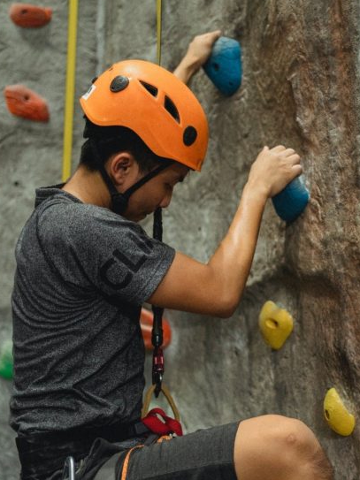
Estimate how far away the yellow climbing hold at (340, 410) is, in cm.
200.8
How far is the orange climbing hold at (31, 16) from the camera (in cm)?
281.4
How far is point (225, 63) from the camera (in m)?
2.340
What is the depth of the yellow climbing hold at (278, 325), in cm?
219.9
